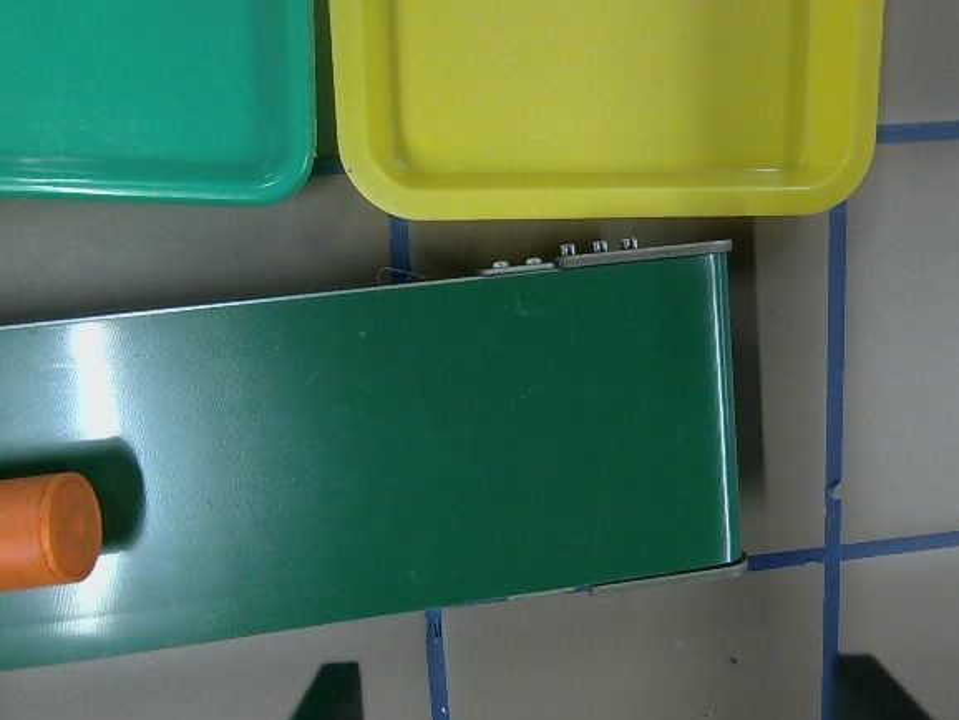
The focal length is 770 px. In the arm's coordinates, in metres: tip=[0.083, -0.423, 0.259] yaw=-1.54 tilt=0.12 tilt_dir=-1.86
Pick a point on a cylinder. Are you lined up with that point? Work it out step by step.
Cylinder: at (50, 513)
Going straight down, the gripper lands at: (514, 471)
Gap right in the image: about -0.187 m
Gap up in the image: about -0.004 m
Image right, in the arm's axes = (cos(yaw), sin(yaw)) = (cos(-1.54), sin(-1.54)) = (0.031, -1.000)
Image up, in the arm's axes = (-sin(yaw), cos(yaw)) = (1.000, 0.031)
Move = gap right * image right + gap up * image up = -0.187 * (0.031, -1.000) + (-0.004) * (1.000, 0.031) = (-0.010, 0.187) m
New position = tip + move = (0.083, -0.423) + (-0.010, 0.187) = (0.073, -0.236) m
Distance to move = sqrt((-0.010)^2 + 0.187^2) = 0.187 m
Lined up (within 0.02 m)? 0.187 >= 0.02, so no
